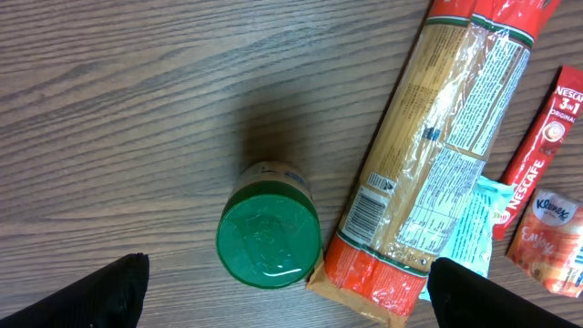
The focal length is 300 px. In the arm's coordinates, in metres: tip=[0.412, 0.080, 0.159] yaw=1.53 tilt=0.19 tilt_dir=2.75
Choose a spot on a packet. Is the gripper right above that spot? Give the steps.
Packet: pixel (545, 251)
Spot straight below the gripper: (280, 184)
Error right in the picture ≈ 0.221 m
Error up in the picture ≈ -0.073 m
Picture right, in the arm's axes = (cos(yaw), sin(yaw)) = (cos(1.53), sin(1.53)) = (0.041, 0.999)
Picture up, in the arm's axes = (-sin(yaw), cos(yaw)) = (-0.999, 0.041)
Move = error right · picture right + error up · picture up = 0.221 · (0.041, 0.999) + (-0.073) · (-0.999, 0.041) = (0.082, 0.218) m
Target = tip + move = (0.412, 0.080) + (0.082, 0.218) = (0.494, 0.298) m
Length of the move = √(0.082² + 0.218²) = 0.233 m
Lined up (within 0.02 m)? 0.233 ≥ 0.02, so no
